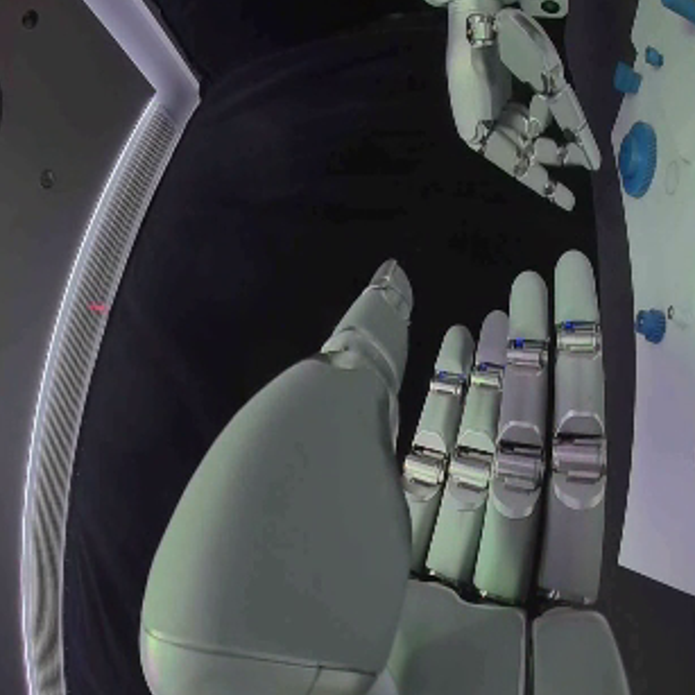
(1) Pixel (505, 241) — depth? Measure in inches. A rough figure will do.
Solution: 22 inches
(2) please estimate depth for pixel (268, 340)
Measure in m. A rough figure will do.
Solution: 0.71 metres
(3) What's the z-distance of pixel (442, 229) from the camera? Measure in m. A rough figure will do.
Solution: 0.61 metres
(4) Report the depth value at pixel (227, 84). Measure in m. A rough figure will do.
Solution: 1.22 metres
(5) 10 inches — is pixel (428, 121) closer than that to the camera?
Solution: no
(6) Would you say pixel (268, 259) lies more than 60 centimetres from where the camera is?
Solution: yes
